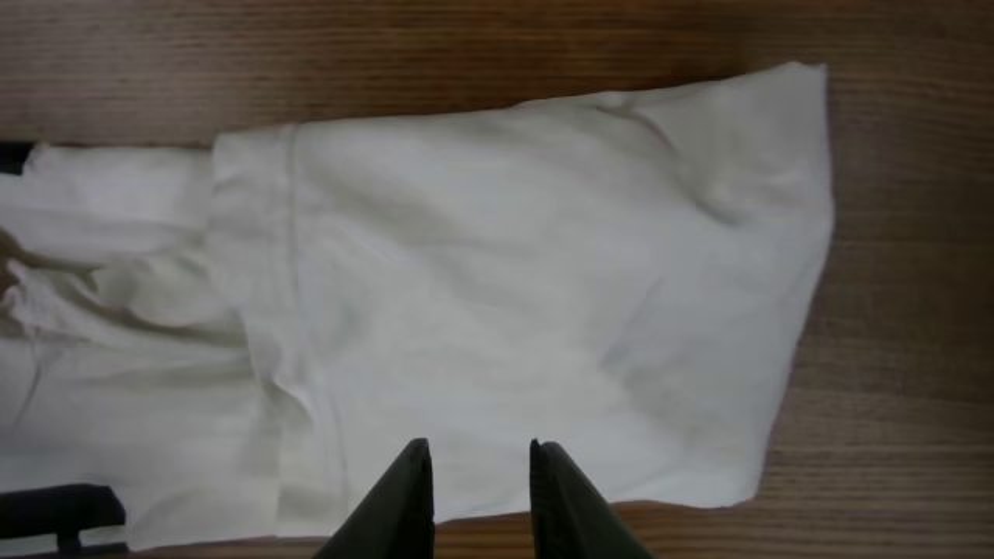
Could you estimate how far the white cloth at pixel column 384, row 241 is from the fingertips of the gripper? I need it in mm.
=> 105
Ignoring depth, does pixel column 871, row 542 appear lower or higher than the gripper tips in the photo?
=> lower
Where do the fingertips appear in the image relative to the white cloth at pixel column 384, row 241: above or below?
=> below
